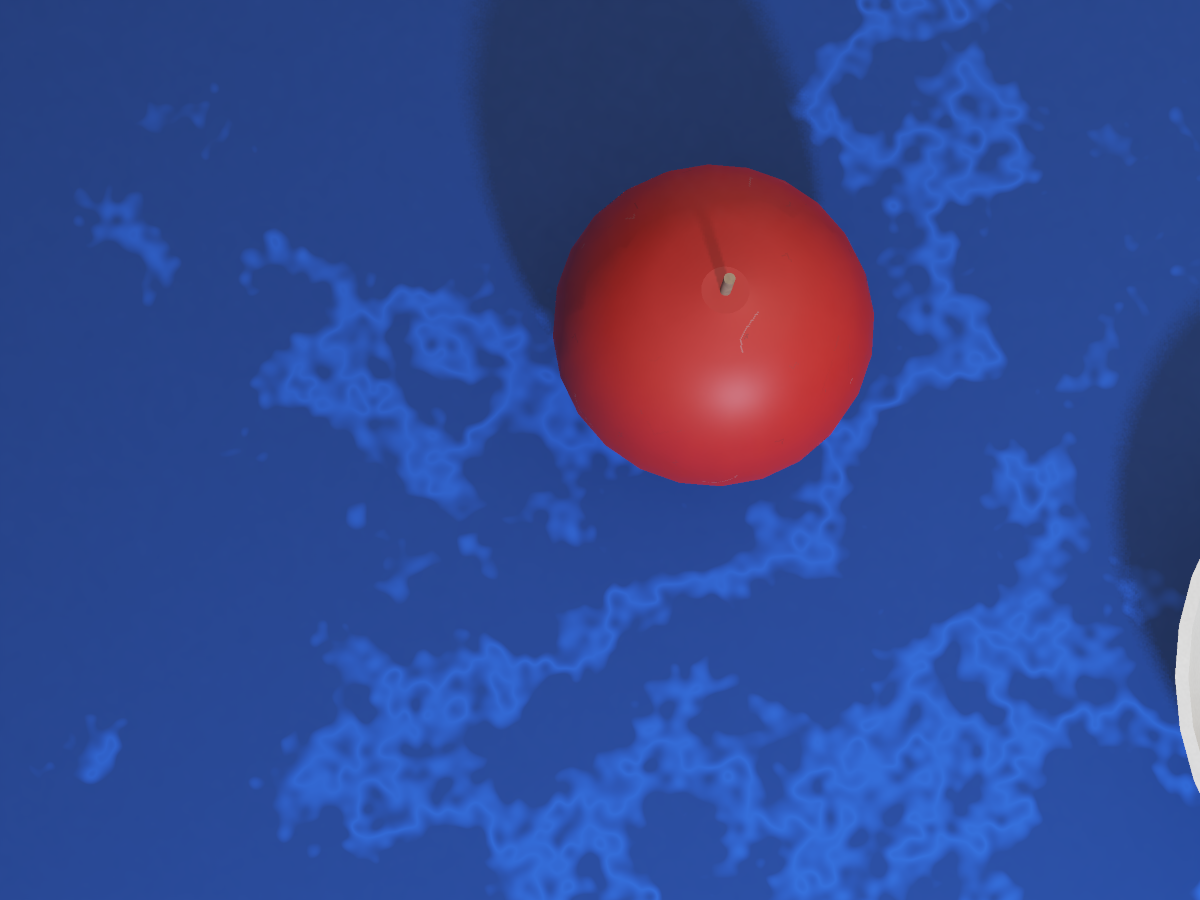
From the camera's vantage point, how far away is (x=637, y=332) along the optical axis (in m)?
0.584

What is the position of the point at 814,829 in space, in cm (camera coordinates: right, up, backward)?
(5.0, -8.9, -62.9)

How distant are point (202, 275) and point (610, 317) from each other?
4.53 inches

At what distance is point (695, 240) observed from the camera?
0.585 meters

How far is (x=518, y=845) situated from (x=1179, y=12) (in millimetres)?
262

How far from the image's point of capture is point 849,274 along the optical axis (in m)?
0.597

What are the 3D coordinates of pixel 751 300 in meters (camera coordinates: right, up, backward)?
(0.033, 0.032, -0.582)

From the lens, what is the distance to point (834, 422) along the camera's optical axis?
0.604 meters

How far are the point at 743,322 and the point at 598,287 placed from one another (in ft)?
0.111

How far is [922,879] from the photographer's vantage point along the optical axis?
0.627 m

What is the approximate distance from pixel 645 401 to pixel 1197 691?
144 mm

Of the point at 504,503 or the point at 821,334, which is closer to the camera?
the point at 821,334

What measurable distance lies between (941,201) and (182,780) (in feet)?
0.753

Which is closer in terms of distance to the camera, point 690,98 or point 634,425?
point 634,425

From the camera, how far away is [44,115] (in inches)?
25.69

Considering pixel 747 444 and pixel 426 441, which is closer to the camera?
pixel 747 444

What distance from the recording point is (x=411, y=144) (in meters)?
0.655

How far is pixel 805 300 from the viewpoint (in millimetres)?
586

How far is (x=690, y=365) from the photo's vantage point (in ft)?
1.909

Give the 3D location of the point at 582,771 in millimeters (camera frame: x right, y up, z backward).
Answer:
(-4, -75, -629)
